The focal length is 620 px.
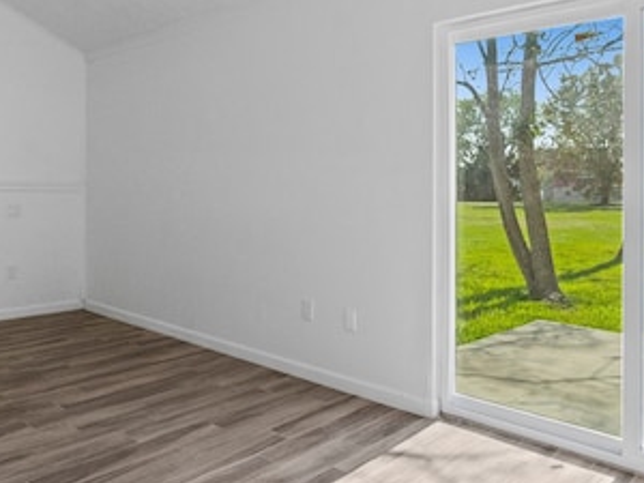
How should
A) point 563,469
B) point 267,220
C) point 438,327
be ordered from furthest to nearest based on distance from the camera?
point 267,220 → point 438,327 → point 563,469

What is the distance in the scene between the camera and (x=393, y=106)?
10.7 ft

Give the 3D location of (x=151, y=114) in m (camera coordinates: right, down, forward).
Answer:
(-1.37, -1.02, 4.76)

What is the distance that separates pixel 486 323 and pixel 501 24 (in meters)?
1.47

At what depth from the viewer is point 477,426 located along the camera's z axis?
10.3 ft

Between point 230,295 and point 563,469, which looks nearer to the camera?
point 563,469

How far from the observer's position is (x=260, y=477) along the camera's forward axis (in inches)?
99.4

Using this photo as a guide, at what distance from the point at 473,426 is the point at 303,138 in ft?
5.93

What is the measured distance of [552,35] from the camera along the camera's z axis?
9.58 ft

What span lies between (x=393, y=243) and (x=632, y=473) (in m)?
1.42

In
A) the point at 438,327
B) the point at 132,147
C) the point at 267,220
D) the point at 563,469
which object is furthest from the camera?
the point at 132,147

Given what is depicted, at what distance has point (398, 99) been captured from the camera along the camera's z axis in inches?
127

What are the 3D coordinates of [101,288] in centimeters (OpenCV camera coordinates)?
(-198, 41, 539)

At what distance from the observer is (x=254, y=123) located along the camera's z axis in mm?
3960

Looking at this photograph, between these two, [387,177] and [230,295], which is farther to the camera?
[230,295]

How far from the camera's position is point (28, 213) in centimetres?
518

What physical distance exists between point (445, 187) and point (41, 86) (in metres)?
3.82

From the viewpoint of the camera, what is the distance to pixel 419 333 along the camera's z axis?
3264 mm

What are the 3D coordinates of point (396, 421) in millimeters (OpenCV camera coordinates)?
(348, 876, 3163)

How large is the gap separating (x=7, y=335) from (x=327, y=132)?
294 centimetres

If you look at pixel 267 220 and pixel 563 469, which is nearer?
pixel 563 469

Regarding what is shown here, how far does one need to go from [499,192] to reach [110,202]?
3443mm

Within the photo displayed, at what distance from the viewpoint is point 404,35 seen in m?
3.19
